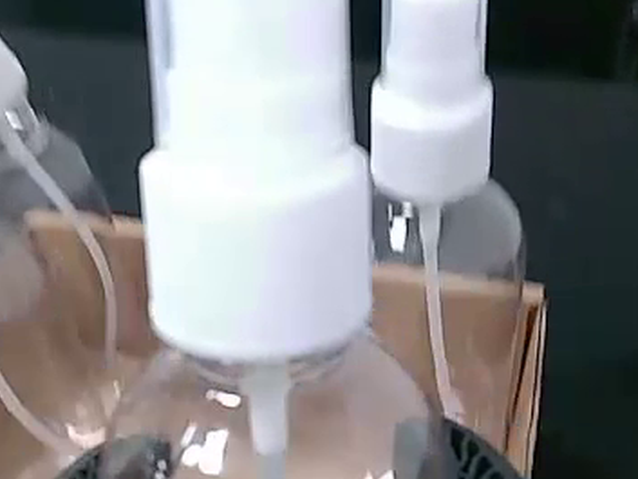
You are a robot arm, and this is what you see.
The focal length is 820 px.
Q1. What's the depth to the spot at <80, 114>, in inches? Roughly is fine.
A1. Its depth is about 18in.

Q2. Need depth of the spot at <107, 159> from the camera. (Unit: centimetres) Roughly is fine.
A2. Approximately 43cm.

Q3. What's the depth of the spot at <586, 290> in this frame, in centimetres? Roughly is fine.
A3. Depth: 26cm.

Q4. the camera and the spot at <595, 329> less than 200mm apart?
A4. No.

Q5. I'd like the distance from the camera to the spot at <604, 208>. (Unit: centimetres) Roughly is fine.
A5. Its depth is about 29cm.

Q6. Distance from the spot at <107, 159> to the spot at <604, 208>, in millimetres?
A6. Around 253mm, point to point.

